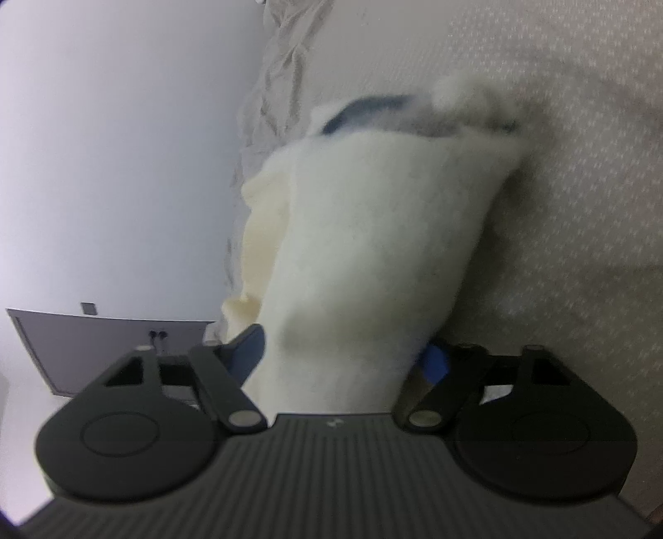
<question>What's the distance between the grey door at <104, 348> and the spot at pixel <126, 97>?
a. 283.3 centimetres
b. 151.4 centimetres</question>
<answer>b</answer>
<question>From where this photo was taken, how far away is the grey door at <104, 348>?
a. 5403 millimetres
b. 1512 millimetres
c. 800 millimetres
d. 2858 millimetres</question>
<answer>b</answer>
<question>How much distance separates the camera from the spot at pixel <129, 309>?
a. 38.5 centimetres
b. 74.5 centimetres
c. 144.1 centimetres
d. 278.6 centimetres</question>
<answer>c</answer>
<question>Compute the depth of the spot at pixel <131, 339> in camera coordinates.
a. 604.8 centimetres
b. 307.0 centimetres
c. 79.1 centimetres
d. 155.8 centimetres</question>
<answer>d</answer>
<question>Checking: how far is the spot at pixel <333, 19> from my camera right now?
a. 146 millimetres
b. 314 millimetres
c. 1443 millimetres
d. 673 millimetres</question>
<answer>b</answer>
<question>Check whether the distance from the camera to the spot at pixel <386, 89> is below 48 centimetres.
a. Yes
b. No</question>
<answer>a</answer>
